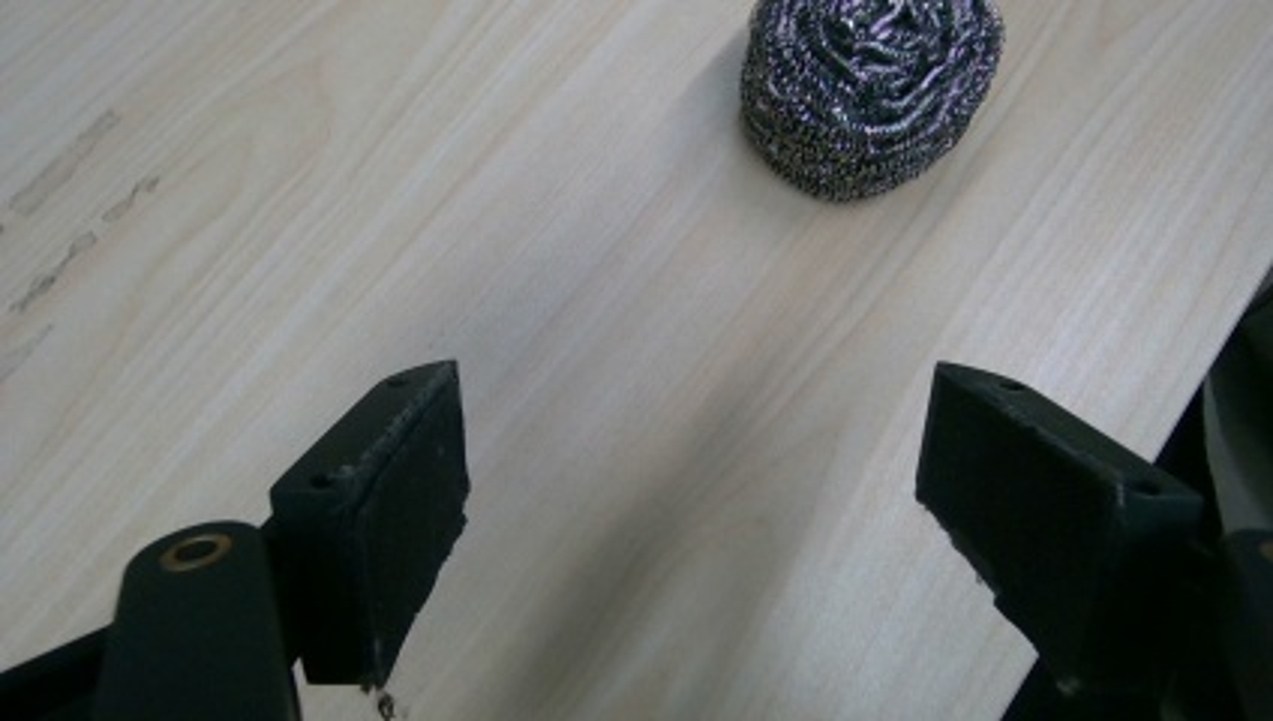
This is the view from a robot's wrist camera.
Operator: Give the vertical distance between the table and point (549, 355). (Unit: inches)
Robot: 0.0 inches
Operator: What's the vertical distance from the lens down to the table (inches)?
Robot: 6.6 inches
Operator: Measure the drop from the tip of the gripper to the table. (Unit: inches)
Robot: 2.1 inches
